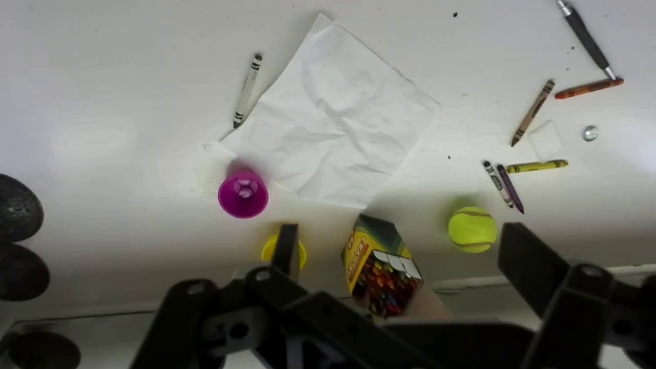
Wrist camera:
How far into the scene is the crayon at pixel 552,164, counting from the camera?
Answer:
Looks like 20.8 inches.
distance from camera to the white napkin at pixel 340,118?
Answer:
The white napkin at pixel 340,118 sits about 18.4 inches away.
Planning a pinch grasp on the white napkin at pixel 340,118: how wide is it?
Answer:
roughly 7.7 inches
